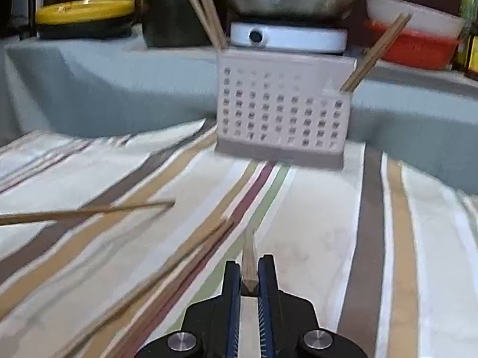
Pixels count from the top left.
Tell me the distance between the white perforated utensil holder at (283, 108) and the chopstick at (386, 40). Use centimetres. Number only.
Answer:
16.6
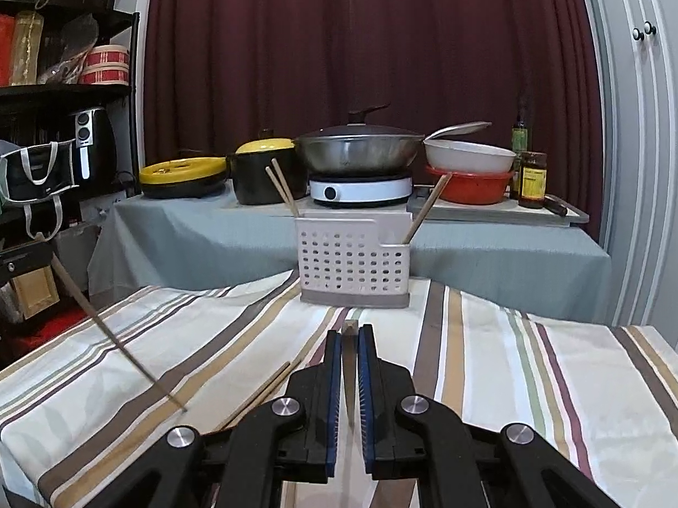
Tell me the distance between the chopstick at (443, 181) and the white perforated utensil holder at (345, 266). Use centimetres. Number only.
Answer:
20.7
